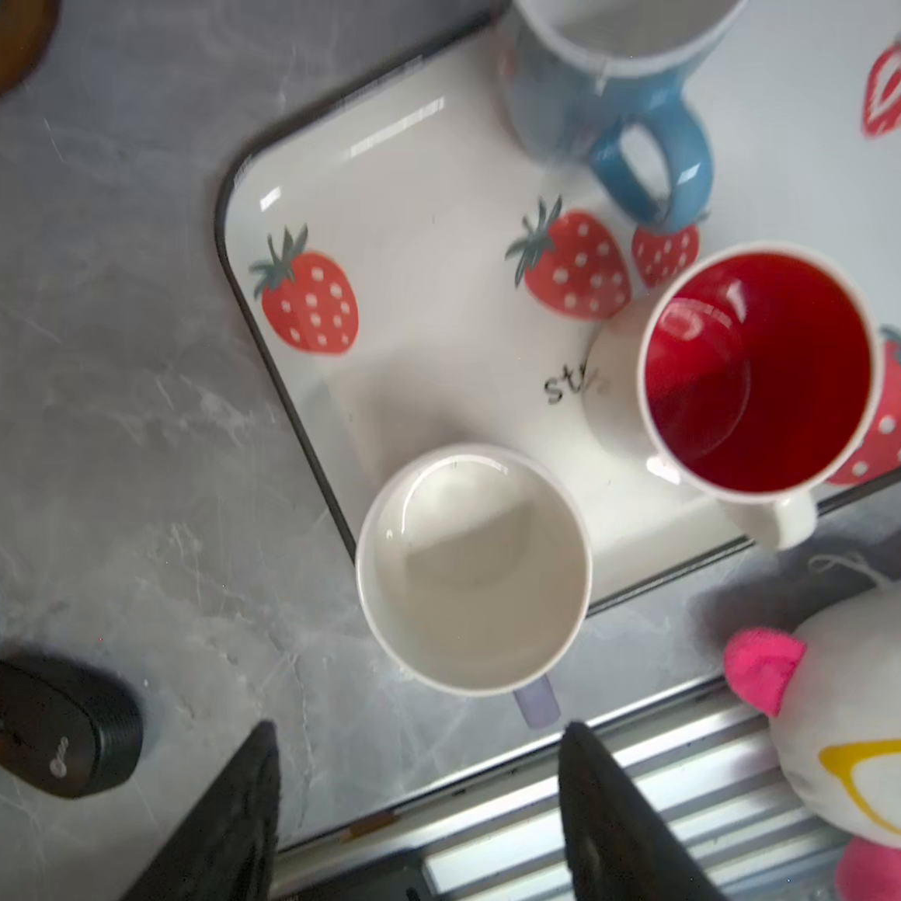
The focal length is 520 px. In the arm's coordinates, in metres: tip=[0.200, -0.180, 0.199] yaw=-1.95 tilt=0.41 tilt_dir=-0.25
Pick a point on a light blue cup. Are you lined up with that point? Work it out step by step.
Light blue cup: pixel (597, 60)
Where the gripper would land: (434, 539)
Offset right in the picture ≈ 0.051 m
Offset up in the picture ≈ 0.157 m
Picture right, in the arm's axes = (cos(yaw), sin(yaw)) = (cos(-1.95), sin(-1.95)) = (-0.370, -0.929)
Picture up, in the arm's axes = (-sin(yaw), cos(yaw)) = (0.929, -0.370)
Move = offset right × picture right + offset up × picture up = 0.051 × (-0.370, -0.929) + 0.157 × (0.929, -0.370) = (0.127, -0.105) m
Goal = tip + move = (0.200, -0.180) + (0.127, -0.105) = (0.327, -0.285) m
Distance to move = √(0.127² + (-0.105)²) = 0.165 m
Lined up (within 0.02 m)? 0.165 ≥ 0.02, so no
